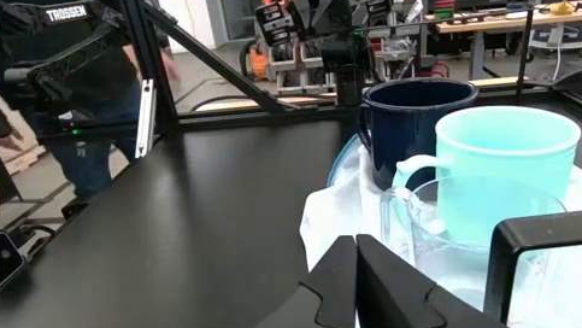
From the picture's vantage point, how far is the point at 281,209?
0.457m

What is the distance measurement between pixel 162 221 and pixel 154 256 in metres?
0.069

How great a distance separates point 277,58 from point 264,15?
6.349 ft

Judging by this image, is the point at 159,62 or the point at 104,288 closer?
the point at 104,288

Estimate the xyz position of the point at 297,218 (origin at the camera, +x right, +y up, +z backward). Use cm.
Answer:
(0.7, -6.1, -43.2)

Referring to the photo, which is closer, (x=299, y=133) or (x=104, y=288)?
(x=104, y=288)

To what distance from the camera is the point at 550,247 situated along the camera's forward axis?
8.3 centimetres

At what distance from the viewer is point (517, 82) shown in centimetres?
70.4

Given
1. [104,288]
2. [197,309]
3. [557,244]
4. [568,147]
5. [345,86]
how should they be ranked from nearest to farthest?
[557,244], [568,147], [197,309], [104,288], [345,86]

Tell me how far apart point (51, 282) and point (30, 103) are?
0.565m

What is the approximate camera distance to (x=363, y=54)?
2.245 feet

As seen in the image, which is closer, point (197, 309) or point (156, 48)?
point (197, 309)

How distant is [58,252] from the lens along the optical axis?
0.441m

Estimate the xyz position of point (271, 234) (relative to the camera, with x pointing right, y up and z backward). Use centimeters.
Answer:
(-2.0, -7.5, -41.3)

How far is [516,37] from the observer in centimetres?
369.6

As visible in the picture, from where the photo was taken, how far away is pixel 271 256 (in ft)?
1.241

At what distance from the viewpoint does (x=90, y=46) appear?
851 mm

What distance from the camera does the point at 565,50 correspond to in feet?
9.784

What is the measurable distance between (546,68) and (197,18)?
12.767 feet

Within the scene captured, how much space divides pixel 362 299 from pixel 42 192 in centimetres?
312.2

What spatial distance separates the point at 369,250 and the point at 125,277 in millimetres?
354

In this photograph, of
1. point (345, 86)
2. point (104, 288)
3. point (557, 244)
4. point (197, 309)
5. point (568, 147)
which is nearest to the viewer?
point (557, 244)

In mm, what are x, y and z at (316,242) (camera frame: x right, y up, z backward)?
(24, -72, -353)
